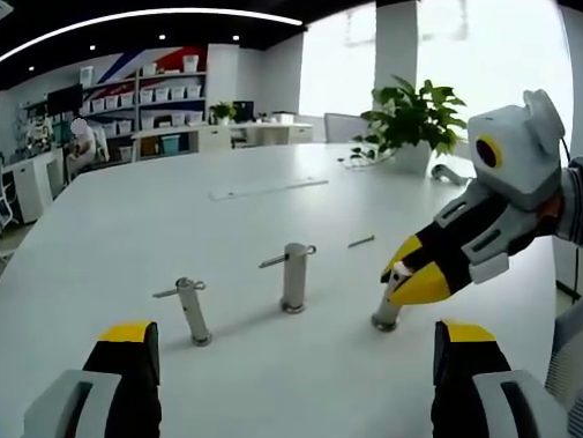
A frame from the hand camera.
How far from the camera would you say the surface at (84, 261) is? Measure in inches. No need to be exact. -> 10 in
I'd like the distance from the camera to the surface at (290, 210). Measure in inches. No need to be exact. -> 17 in
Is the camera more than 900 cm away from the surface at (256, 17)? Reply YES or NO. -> NO
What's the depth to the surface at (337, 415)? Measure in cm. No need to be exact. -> 12 cm
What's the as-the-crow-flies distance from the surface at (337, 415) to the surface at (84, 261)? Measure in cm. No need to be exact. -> 35 cm
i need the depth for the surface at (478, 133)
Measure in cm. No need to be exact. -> 13 cm
